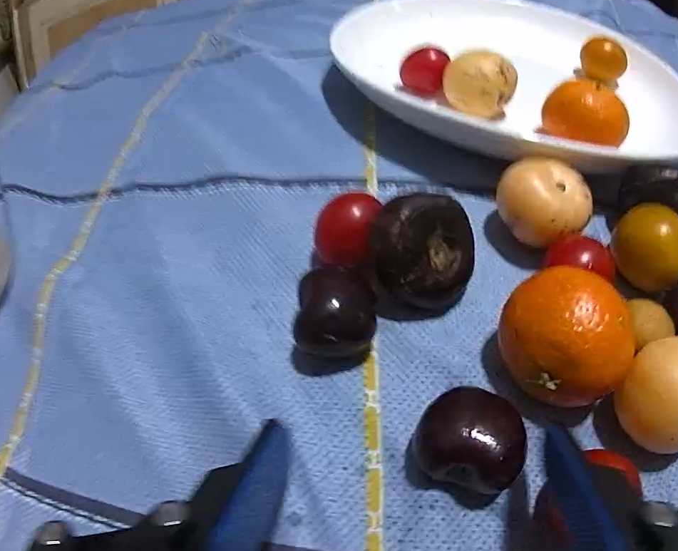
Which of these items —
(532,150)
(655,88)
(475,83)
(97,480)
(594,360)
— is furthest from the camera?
(655,88)

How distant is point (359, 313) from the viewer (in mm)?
143

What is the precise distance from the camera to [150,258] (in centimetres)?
19.3

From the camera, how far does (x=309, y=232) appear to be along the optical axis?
19.3 centimetres

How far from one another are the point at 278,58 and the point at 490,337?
0.27 metres

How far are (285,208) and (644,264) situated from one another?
0.527 ft

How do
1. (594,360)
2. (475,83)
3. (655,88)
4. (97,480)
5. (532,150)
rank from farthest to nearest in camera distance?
(655,88), (475,83), (532,150), (97,480), (594,360)

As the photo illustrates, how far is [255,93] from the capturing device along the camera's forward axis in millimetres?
278

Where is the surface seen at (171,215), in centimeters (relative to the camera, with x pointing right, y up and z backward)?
(-8.5, 3.1, -21.0)

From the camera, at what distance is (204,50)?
34.8cm

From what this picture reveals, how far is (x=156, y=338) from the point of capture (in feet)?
0.54

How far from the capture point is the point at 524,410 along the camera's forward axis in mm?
135

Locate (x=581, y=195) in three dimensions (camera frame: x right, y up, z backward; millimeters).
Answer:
(98, 35, -158)

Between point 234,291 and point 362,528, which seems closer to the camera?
point 362,528

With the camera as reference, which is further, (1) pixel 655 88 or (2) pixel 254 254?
(1) pixel 655 88

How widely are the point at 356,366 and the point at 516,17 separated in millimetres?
344

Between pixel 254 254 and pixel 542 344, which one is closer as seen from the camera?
pixel 542 344

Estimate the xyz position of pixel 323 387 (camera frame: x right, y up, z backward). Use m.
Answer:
(-0.006, -0.038, -0.148)

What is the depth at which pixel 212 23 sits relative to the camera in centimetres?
40.5

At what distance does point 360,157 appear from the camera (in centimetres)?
22.2

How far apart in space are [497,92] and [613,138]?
0.06 metres

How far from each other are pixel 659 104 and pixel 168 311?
0.34 m

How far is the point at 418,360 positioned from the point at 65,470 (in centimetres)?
14.4
